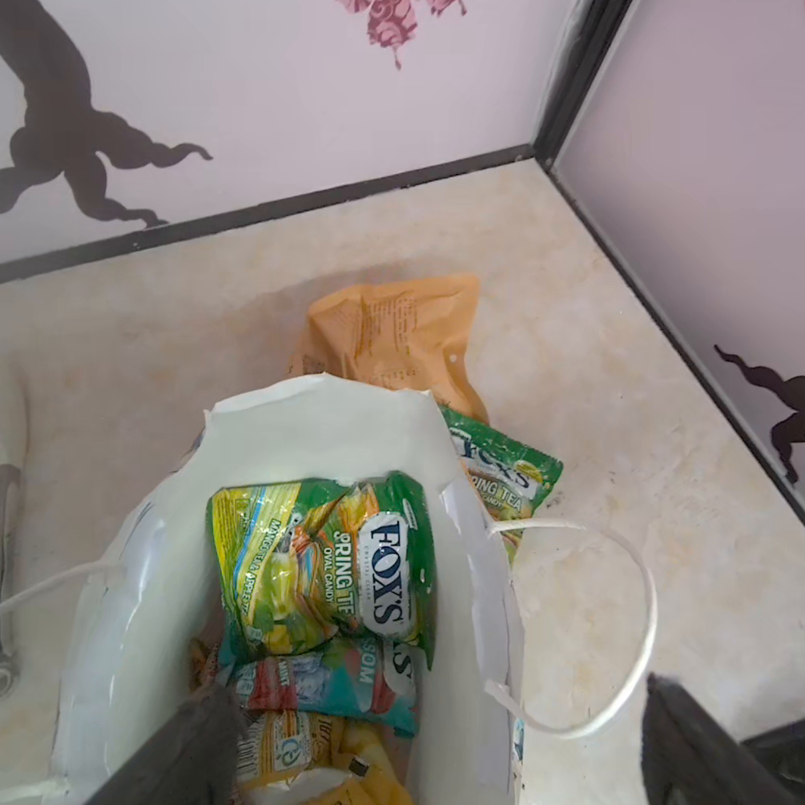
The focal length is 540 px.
how far is the hand from the green pouch at 324,550 at the finger tips
Give it in cm. Format: JSON
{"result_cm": 26.5}

